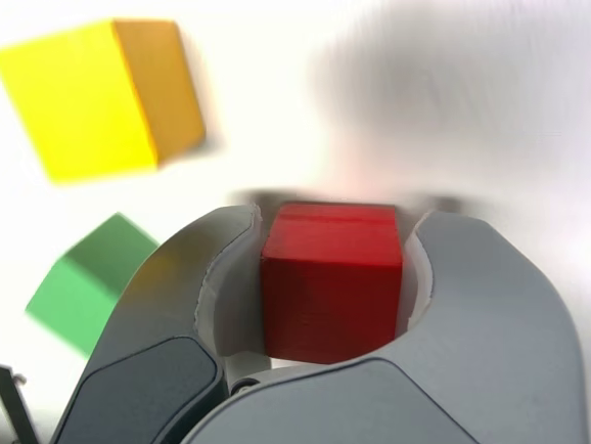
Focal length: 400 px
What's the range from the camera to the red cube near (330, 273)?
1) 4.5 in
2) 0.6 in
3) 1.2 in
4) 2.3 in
1
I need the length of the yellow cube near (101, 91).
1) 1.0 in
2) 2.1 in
2
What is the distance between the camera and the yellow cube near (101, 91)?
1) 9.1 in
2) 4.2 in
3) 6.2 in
2
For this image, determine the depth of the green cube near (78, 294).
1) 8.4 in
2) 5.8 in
2
